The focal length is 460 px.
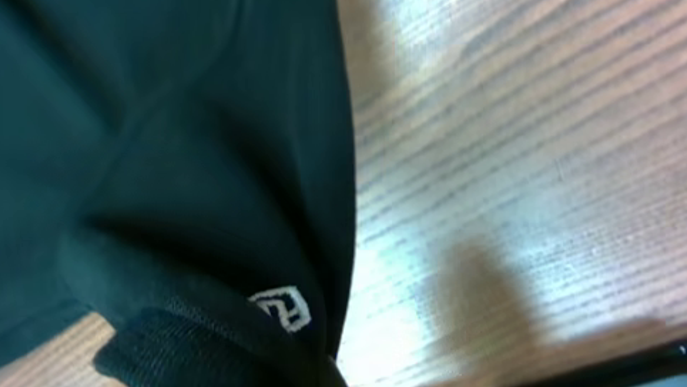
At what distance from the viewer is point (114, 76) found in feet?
0.813

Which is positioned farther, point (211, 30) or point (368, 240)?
point (368, 240)

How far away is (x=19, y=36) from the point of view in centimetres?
24.4

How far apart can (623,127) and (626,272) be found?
0.081m

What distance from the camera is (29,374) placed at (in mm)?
345

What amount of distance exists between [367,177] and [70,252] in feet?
0.630

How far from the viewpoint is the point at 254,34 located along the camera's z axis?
23.7 cm

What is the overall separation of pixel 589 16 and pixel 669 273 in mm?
144

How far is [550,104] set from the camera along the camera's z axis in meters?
0.242

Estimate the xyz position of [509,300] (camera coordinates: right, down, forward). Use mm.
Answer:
(96, 63, 279)

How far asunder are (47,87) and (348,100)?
0.174 m

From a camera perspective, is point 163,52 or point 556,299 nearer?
point 163,52

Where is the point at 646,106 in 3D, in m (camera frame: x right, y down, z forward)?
(0.145, -0.042, 0.238)

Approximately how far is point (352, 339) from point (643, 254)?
6.71 inches

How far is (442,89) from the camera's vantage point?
244 millimetres

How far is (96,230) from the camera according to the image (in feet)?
0.879

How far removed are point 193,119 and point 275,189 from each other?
6.0 centimetres

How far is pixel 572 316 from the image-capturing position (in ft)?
0.914

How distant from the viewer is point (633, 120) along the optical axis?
24.0 cm

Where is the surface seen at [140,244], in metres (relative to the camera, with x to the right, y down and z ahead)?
(-0.117, 0.029, 0.255)

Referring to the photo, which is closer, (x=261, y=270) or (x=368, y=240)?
(x=261, y=270)
